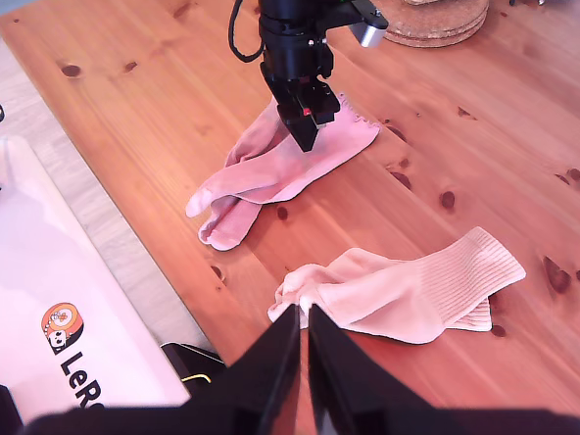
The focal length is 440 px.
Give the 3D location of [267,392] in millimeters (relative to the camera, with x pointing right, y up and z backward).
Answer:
(-4, -32, -82)

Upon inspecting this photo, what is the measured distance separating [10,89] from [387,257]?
1868 millimetres

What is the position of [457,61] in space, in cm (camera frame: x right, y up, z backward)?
(22.7, 21.2, -60.5)

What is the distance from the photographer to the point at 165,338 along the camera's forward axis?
1213mm

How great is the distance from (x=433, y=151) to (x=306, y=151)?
0.163 m

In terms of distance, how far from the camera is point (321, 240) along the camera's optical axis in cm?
47.3

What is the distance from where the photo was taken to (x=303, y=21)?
0.392 metres

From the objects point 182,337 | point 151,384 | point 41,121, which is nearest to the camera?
point 151,384

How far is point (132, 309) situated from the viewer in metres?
0.432

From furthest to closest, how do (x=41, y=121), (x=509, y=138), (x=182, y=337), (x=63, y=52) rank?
(x=41, y=121) → (x=182, y=337) → (x=63, y=52) → (x=509, y=138)

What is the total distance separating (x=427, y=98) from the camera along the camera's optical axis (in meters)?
0.573

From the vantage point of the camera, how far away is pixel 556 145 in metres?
0.522

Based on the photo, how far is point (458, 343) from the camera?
1.343 ft

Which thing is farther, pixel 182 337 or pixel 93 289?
pixel 182 337

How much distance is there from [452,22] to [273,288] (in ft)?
1.445

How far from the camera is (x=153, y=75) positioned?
0.622 meters

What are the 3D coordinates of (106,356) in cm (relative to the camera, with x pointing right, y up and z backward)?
(-16.5, -12.5, -40.2)

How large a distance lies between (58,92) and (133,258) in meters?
0.807

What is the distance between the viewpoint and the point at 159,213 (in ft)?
1.649

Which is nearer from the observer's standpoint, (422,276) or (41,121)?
(422,276)

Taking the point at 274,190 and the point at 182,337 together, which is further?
the point at 182,337

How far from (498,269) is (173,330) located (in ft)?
3.269

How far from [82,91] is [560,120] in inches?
24.37
